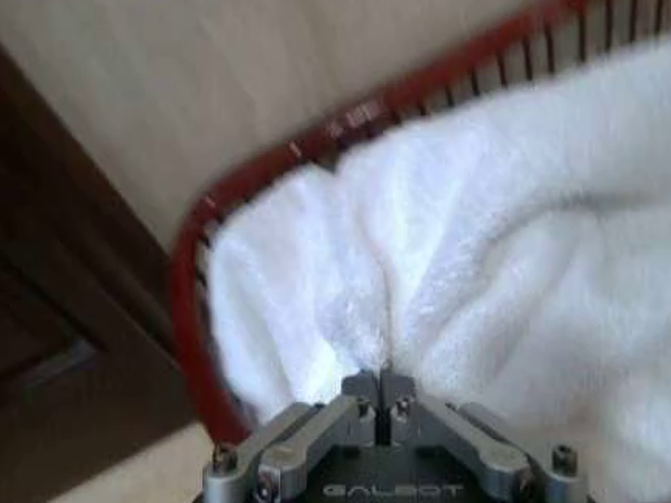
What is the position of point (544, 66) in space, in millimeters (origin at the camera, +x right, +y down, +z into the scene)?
(138, -92, 323)

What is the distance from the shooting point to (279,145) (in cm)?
33.1

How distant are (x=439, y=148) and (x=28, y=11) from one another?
0.727 ft

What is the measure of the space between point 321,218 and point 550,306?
0.413 ft

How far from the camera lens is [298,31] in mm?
297

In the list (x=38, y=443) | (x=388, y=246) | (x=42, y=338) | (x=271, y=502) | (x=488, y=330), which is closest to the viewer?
(x=271, y=502)

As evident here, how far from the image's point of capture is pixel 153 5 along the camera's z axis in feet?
0.891

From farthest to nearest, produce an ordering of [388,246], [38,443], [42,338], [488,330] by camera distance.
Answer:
1. [38,443]
2. [42,338]
3. [388,246]
4. [488,330]

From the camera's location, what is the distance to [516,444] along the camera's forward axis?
134 millimetres

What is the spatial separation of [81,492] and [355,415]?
74.0 centimetres

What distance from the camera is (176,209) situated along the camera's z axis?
352mm

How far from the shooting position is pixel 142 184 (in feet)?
1.099

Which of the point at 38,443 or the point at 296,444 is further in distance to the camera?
the point at 38,443

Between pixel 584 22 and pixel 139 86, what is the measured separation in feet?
0.909

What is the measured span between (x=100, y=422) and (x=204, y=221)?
1.440 ft

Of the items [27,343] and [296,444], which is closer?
[296,444]

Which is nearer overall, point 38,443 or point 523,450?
point 523,450

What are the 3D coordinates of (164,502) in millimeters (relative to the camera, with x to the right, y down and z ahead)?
(-234, 258, 712)

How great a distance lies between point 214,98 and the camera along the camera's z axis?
31.0cm

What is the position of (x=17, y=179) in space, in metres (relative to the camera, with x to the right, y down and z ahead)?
(-0.183, -0.031, 0.295)

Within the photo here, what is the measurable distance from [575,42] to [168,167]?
27.2cm

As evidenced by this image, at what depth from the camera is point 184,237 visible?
32.7 cm

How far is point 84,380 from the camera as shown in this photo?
610 mm
